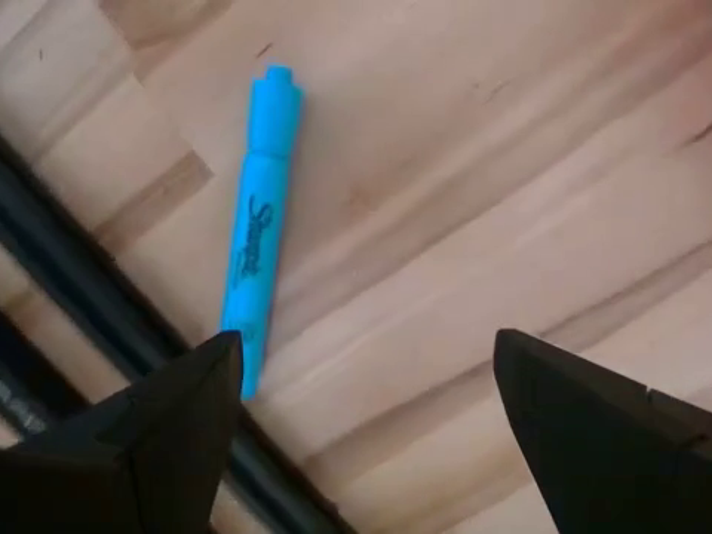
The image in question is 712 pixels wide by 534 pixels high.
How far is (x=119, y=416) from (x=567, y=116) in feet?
0.543

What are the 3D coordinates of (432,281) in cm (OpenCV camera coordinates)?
(2.9, 0.5, 18.4)

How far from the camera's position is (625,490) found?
69 mm

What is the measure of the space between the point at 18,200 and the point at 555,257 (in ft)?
0.635

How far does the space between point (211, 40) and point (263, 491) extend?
0.565ft

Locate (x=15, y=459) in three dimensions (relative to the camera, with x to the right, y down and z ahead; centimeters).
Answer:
(-2.8, 1.6, 3.8)

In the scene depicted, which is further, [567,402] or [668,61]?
[668,61]

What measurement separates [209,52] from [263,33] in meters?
0.020

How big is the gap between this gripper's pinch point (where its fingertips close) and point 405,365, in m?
0.087

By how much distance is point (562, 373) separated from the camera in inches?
3.28

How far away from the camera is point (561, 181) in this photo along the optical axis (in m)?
0.175

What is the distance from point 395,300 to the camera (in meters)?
0.186

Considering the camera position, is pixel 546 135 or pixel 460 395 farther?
pixel 460 395

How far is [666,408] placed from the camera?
7.0 centimetres

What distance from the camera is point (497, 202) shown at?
177 millimetres

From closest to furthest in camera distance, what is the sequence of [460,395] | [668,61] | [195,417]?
[195,417] < [668,61] < [460,395]

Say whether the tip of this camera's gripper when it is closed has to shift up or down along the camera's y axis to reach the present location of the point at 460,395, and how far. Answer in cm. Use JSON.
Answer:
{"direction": "down", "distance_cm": 3.2}

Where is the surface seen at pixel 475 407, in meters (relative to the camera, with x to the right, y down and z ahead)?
(0.048, 0.057, 0.198)

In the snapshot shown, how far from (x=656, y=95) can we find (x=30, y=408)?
254 mm

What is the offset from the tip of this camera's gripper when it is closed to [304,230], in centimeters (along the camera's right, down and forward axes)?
(-2.3, -3.4, 6.9)

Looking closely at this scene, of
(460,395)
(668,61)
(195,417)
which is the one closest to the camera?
(195,417)

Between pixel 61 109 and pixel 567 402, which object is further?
pixel 61 109

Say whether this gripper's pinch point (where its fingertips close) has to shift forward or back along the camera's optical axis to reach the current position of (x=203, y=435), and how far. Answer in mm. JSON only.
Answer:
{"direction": "back", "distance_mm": 31}

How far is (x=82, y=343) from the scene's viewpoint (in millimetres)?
191

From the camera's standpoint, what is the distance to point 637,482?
6.7 cm

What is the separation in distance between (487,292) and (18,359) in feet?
0.604

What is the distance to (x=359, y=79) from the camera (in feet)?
0.544
